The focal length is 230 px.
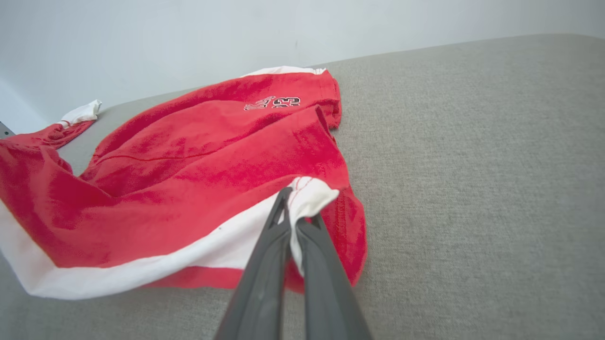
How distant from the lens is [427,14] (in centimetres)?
46.5

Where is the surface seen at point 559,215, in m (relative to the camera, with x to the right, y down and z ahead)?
(0.152, 0.016, 0.130)

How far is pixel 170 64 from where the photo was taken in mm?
650

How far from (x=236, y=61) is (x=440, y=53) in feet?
1.62

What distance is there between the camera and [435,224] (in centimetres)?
14.4

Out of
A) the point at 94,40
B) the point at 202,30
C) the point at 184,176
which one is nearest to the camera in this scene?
the point at 184,176

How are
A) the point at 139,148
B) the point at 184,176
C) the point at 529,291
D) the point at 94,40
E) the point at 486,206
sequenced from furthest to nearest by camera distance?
the point at 94,40 → the point at 139,148 → the point at 184,176 → the point at 486,206 → the point at 529,291

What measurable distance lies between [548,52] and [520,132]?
18.6 cm

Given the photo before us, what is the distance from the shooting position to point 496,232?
0.435 feet

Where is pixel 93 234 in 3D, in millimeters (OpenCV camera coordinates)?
(-152, 34, 163)

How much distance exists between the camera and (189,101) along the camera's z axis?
0.889ft

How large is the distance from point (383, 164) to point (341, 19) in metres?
0.47

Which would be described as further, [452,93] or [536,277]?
[452,93]

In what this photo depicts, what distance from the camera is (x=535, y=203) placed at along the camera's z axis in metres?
0.14

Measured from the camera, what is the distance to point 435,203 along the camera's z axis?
0.503ft

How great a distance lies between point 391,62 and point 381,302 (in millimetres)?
314

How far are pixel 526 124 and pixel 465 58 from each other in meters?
0.15

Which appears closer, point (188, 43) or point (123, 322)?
point (123, 322)

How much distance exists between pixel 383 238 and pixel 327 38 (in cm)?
54.0

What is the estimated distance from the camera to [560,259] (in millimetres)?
116

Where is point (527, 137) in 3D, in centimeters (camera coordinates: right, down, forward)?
(17.1, -3.9, 17.1)

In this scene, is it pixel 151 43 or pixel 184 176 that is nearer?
pixel 184 176

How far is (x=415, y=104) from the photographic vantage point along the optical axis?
227 mm
